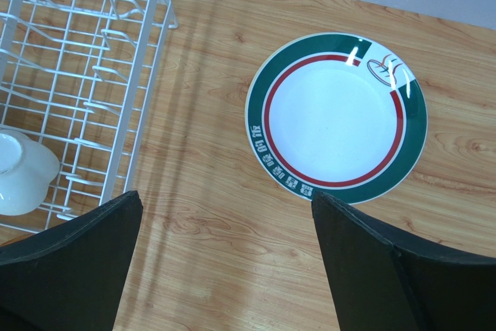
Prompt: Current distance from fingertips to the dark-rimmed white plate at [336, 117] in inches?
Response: ~9.9 in

